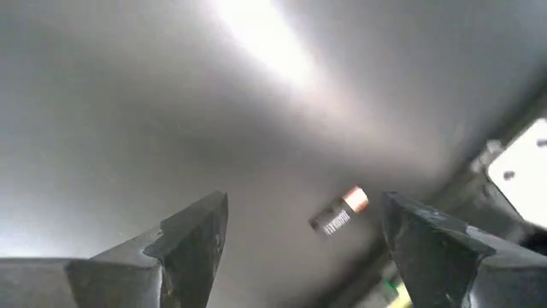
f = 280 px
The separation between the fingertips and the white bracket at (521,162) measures 178 mm.
